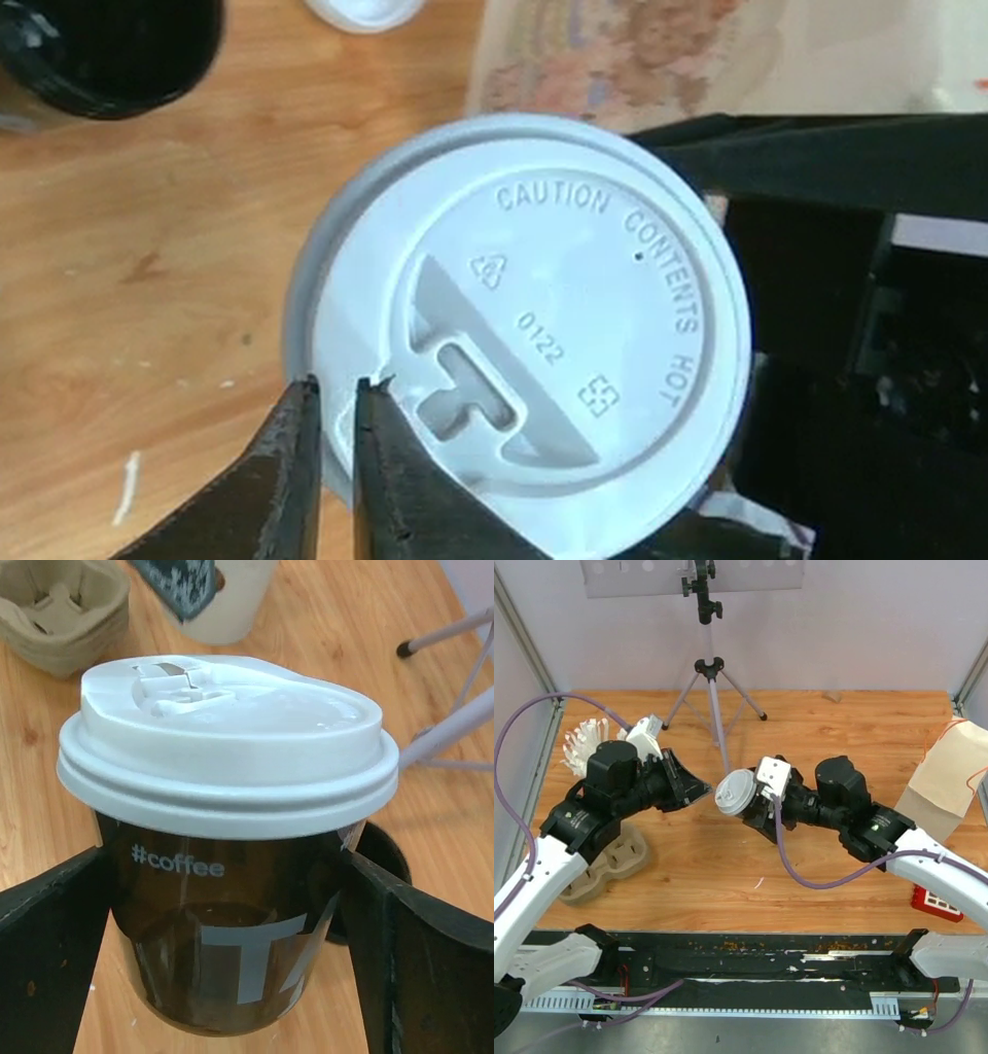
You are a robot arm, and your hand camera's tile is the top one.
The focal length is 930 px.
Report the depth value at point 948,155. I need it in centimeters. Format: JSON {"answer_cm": 19.6}
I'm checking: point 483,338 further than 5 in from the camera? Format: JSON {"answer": true}
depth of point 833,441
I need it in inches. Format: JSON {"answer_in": 9.1}
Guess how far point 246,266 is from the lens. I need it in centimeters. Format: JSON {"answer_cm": 46.1}
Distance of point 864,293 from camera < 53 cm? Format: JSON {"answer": true}
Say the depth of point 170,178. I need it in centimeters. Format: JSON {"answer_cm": 43.0}
